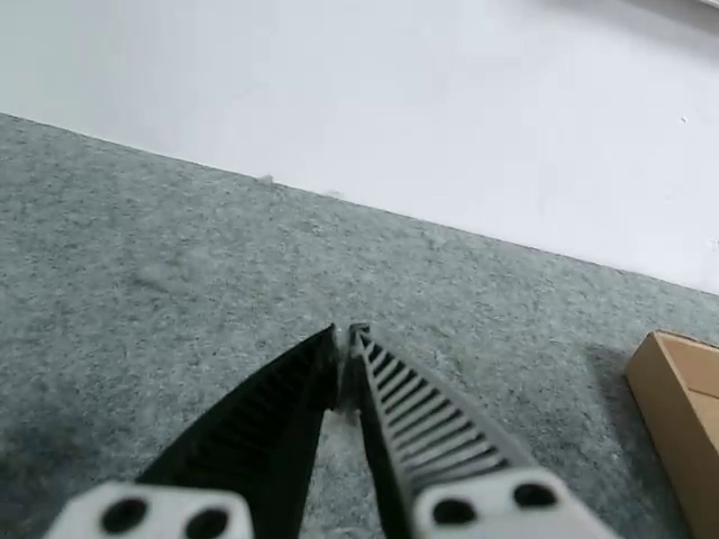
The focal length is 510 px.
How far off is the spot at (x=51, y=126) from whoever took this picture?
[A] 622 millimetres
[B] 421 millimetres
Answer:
B
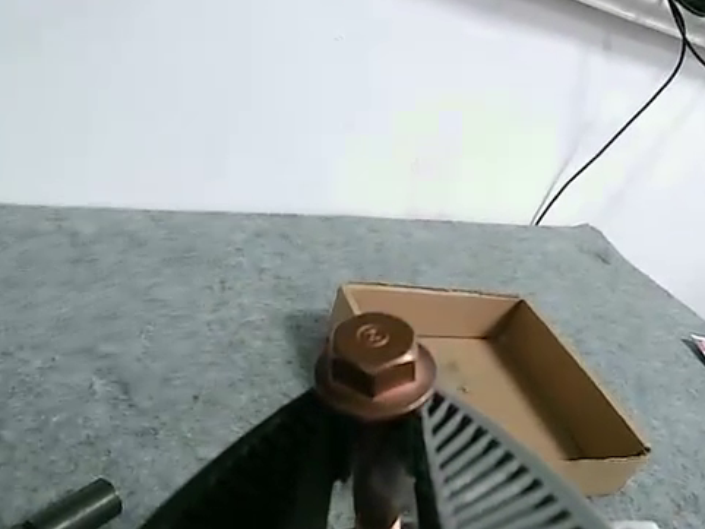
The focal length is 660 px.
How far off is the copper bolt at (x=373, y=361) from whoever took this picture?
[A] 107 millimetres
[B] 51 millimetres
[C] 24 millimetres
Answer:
A
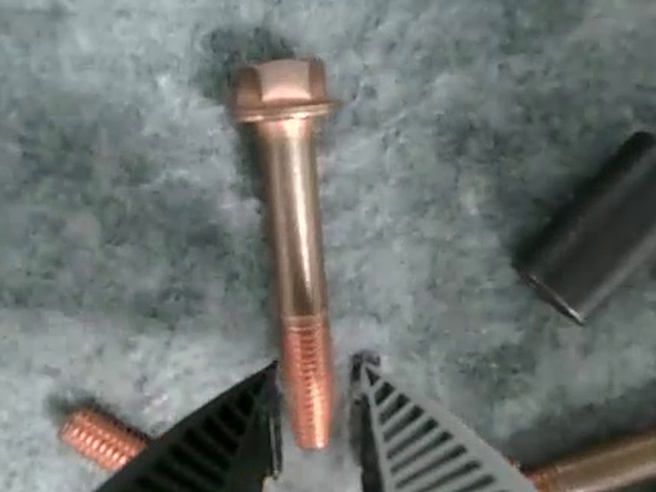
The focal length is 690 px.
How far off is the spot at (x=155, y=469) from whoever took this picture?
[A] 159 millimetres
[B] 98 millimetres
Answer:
B
